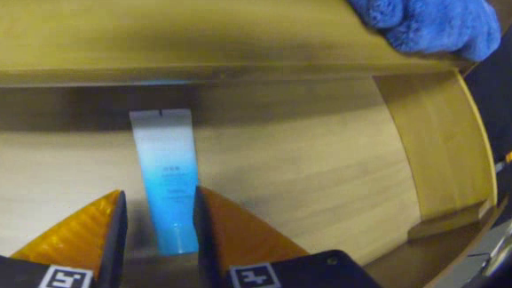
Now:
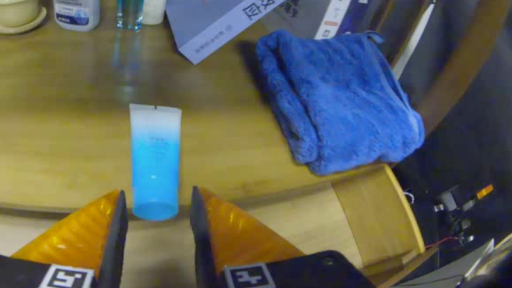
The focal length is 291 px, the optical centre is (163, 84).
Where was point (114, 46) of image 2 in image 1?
out of view
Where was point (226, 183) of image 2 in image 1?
[273, 41]
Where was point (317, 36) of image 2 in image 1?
out of view
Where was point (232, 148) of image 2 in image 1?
out of view
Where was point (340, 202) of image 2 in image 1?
[396, 124]
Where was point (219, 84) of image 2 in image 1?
out of view
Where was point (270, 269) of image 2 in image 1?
on the gripper
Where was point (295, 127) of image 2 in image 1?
out of view
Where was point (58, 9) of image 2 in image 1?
out of view
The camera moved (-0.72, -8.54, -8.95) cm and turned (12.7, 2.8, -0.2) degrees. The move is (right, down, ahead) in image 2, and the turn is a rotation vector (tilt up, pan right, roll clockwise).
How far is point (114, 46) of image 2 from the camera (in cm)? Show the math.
Same point in image 1: out of view, so can't triangulate
Depth by eye ≈ 36.0 cm
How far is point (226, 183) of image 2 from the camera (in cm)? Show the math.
Same point in image 1: (273, 41)
Lens distortion: too large to triangulate
Depth by eye ≈ 21.8 cm
